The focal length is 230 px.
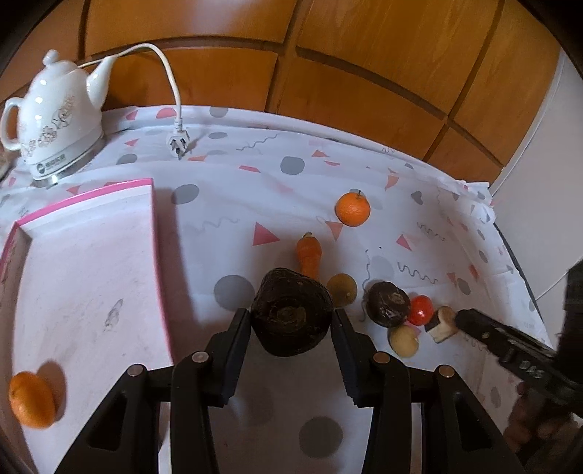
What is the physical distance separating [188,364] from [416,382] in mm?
85

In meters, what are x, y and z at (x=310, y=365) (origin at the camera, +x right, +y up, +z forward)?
(0.014, -0.088, 0.138)

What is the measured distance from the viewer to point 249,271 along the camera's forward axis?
0.175 m

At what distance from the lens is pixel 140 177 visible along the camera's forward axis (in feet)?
0.675

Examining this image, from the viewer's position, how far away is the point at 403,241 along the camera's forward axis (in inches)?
10.73

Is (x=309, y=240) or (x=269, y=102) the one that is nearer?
(x=309, y=240)

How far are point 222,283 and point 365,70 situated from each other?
0.411 meters

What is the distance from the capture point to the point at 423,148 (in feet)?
1.455

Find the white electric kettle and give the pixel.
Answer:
[53, 112]

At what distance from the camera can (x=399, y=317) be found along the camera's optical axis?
163mm

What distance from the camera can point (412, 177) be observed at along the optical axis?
416 millimetres

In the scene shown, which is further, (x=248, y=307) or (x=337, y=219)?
(x=337, y=219)

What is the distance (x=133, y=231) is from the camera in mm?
164

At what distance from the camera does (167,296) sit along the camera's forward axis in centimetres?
13.9

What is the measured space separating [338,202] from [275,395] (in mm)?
201

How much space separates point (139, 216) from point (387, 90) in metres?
0.448

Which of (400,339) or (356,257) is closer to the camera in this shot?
(400,339)

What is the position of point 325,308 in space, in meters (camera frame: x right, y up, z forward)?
(0.018, -0.037, 0.114)
